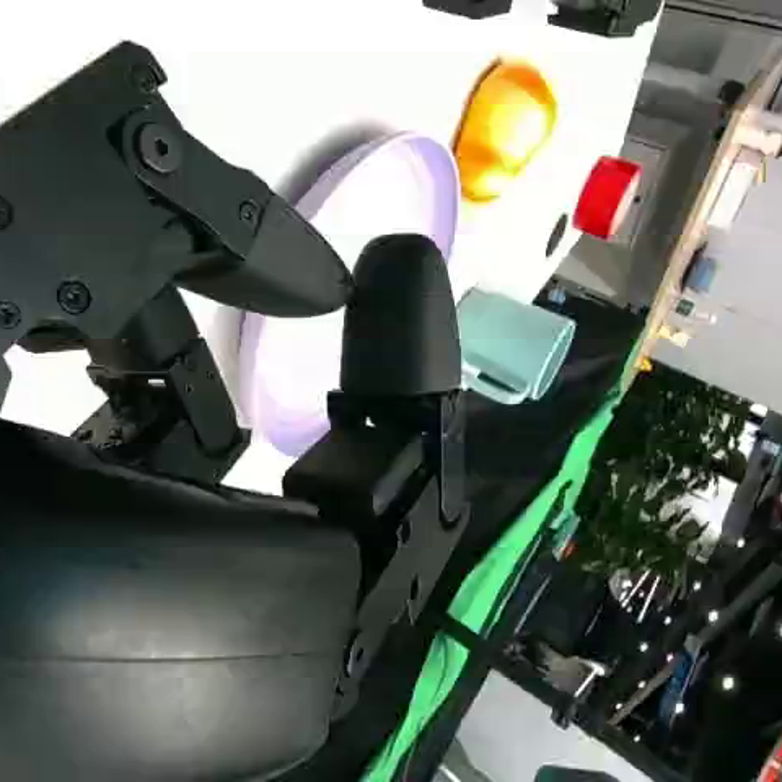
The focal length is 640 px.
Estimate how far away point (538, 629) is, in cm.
352.5
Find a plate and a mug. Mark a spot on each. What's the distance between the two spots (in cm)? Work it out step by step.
Plate: pixel (310, 349), depth ≈ 36.1 cm
Mug: pixel (517, 346), depth ≈ 55.0 cm
Offset across the image ≈ 16.1 cm
Depth offset = 55.0 - 36.1 = 18.9 cm
Distance = √(offset across the image² + depth offset²) = √(16.1² + 18.9²) = 24.8 cm
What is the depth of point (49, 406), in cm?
24.6
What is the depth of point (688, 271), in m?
2.243
